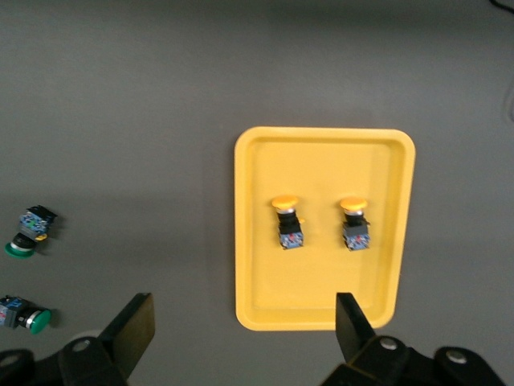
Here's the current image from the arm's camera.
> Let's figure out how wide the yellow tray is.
26.4 centimetres.
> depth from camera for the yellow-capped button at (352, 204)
47.0 centimetres.
